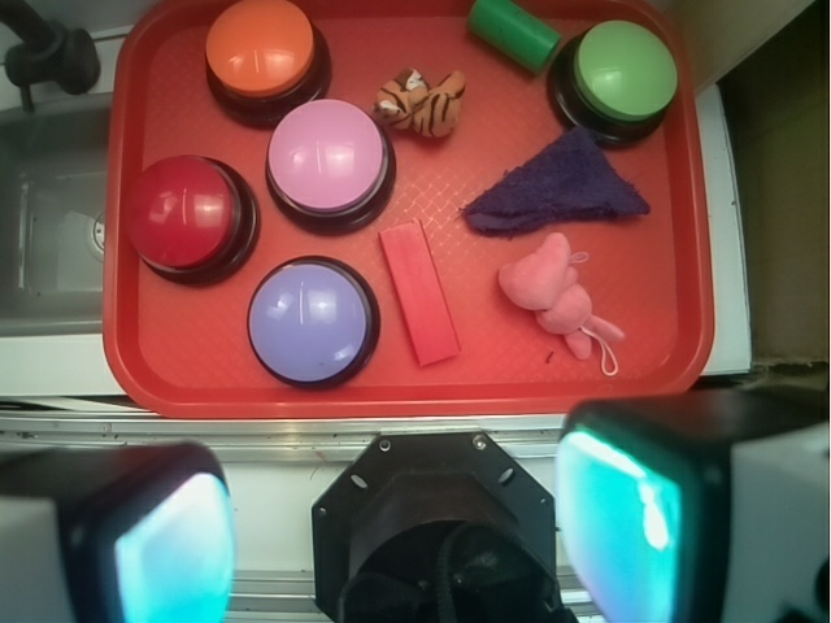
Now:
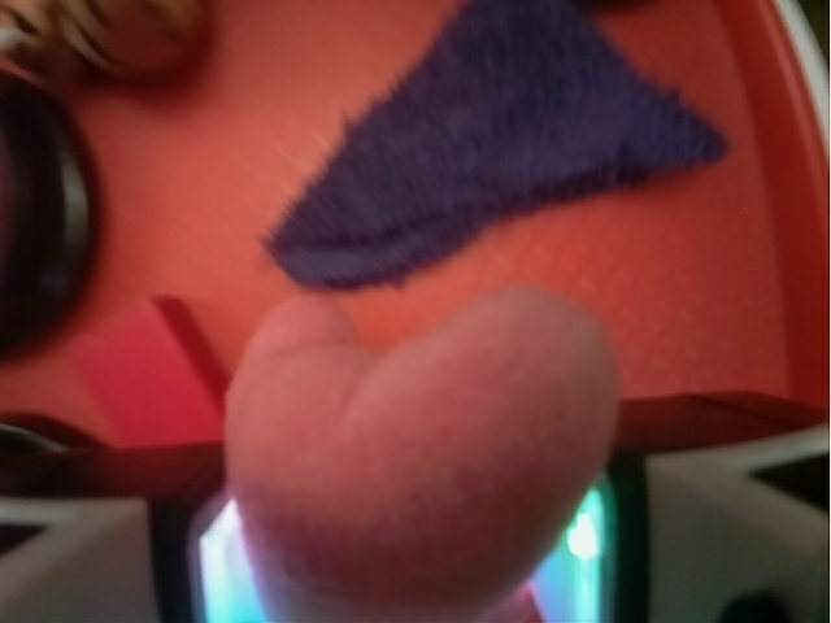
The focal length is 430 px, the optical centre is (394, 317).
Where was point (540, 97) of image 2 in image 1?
[578, 178]
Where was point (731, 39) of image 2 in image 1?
[667, 167]
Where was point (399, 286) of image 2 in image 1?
[510, 238]
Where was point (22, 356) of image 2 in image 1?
[342, 235]
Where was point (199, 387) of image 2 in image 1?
[430, 257]
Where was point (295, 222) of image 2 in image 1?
[480, 204]
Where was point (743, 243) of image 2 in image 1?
[657, 253]
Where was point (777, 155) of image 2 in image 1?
[678, 218]
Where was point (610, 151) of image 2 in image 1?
[601, 201]
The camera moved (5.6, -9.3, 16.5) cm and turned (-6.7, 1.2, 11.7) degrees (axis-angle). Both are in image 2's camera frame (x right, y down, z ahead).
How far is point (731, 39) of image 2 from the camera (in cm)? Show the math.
Match in image 1: (667, 167)
Lens distortion: too large to triangulate
Depth by eye ≈ 11.9 cm
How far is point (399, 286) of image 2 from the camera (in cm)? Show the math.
Match in image 1: (510, 238)
Lens distortion: small
With the camera's turn undone = (510, 238) rotated by (6.7, -1.2, -11.7) degrees = (480, 164)
Disparity in y = 164 - 286 = -122 px
Pixels from centre = 164 - 317 = -153 px
Depth = (focal length · move down - pixels from centre · move ahead) / disparity = (430 · (-9.3) - (-153) · 16.5) / (-122) = (-3999 - (-2524.5)) / (-122) = -1474.5 / (-122) = 12.1 cm
